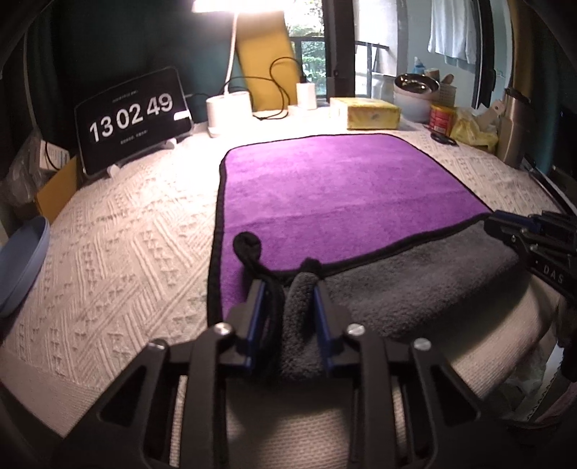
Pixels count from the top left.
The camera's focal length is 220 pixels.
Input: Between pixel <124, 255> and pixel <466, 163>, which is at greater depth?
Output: That's pixel <466, 163>.
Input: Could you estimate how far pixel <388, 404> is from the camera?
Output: The depth is 4.2 cm.
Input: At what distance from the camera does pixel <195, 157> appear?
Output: Maybe 31.5 cm.
